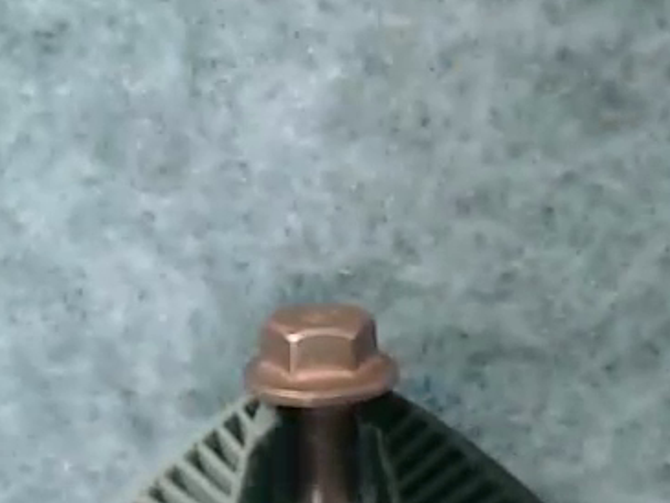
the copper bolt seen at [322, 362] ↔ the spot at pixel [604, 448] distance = 0.048 meters.
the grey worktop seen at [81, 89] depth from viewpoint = 0.126 meters.
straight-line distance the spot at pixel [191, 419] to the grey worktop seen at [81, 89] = 0.051 meters.
